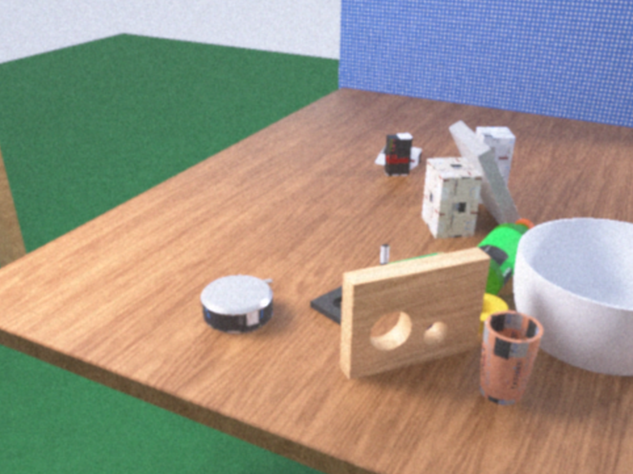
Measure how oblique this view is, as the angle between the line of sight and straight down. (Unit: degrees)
63
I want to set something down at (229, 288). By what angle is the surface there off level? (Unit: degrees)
0
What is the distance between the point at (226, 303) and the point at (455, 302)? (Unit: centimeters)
26
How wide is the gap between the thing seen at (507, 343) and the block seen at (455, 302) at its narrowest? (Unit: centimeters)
5
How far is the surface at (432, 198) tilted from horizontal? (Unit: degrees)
90
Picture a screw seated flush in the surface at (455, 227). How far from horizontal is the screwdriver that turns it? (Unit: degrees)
0
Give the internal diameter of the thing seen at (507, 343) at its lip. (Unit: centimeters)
5
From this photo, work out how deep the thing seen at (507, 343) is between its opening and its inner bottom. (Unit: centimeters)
8
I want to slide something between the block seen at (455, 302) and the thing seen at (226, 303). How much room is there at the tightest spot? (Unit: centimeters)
11
